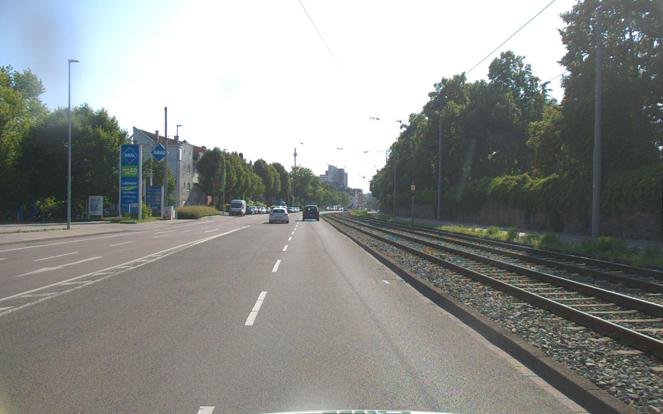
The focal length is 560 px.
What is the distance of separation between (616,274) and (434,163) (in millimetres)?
59251

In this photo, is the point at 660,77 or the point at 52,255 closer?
the point at 52,255

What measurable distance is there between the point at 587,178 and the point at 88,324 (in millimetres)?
27294

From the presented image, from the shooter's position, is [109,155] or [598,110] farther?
[109,155]

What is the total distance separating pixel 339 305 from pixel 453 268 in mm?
6218

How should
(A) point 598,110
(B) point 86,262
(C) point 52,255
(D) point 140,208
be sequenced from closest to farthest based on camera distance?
(B) point 86,262, (C) point 52,255, (A) point 598,110, (D) point 140,208

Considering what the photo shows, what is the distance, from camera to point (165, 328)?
273 inches

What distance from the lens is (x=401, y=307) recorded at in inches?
341

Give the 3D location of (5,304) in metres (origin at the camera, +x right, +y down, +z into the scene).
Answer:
(-5.15, 1.49, 8.65)

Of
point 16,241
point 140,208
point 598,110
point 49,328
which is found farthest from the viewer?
point 140,208

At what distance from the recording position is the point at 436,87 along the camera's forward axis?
6944cm

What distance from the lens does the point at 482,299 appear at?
29.3 ft

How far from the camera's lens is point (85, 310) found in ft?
26.9

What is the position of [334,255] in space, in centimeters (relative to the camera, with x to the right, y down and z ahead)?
(-8, 157, 1768)

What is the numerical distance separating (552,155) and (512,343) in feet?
92.9

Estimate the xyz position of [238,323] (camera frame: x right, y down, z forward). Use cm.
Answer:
(-130, 150, 730)

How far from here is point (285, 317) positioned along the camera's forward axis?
7759 millimetres

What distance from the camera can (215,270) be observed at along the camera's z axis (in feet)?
44.3

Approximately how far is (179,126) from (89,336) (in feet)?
195

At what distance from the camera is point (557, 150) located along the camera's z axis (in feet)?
104

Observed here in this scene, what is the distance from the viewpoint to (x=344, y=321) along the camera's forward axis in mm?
7507

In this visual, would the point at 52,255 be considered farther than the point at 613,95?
No

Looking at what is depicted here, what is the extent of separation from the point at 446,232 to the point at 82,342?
28.3 metres
